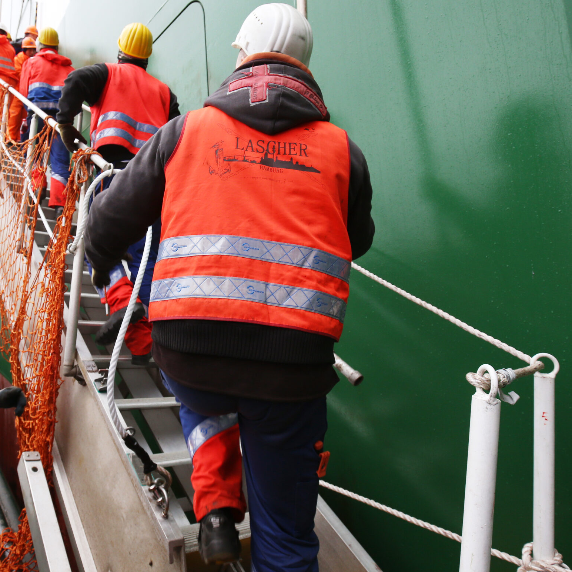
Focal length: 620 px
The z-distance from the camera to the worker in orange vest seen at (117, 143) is 3.10 metres.
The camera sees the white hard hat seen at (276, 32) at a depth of 1.77 metres.
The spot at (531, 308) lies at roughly 1.85 metres from the camera.
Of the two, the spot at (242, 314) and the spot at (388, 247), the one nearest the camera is the spot at (242, 314).
